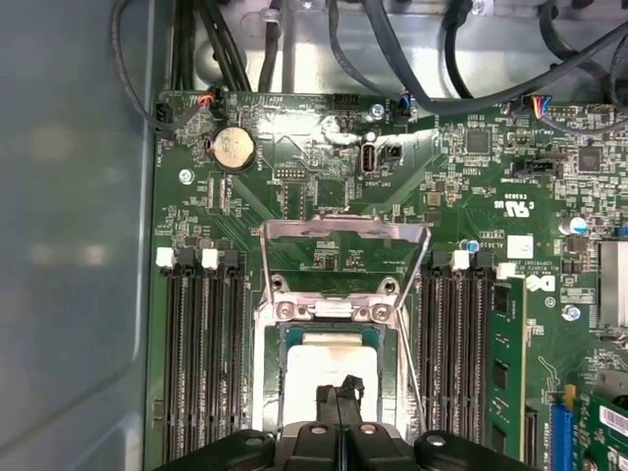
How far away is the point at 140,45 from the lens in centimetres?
17.9

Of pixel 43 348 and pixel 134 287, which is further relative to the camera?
pixel 134 287

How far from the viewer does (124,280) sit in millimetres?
171

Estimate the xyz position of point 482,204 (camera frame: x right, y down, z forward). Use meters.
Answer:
(0.086, -0.018, 0.197)

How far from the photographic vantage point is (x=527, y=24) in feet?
0.703

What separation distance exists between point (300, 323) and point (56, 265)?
0.105 m

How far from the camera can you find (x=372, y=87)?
19.2cm

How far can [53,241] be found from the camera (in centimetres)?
12.1

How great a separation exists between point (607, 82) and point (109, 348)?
0.269 m

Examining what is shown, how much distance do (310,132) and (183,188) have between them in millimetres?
69

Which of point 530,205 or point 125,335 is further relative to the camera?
point 530,205

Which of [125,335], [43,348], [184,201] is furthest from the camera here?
[184,201]

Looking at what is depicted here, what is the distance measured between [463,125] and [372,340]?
0.388ft

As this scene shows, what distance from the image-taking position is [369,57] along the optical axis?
212 mm

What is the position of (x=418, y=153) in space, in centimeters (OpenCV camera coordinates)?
(5.4, -4.4, 19.7)

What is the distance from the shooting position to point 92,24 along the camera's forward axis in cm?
14.0

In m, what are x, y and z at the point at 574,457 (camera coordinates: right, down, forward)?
(0.124, 0.102, 0.182)

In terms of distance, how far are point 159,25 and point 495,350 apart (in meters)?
0.231

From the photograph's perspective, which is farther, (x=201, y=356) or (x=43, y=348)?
(x=201, y=356)

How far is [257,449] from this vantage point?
101mm

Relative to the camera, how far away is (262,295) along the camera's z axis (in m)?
0.192

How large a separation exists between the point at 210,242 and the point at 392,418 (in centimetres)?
12.5

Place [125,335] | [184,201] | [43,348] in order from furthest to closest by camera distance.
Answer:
[184,201] → [125,335] → [43,348]
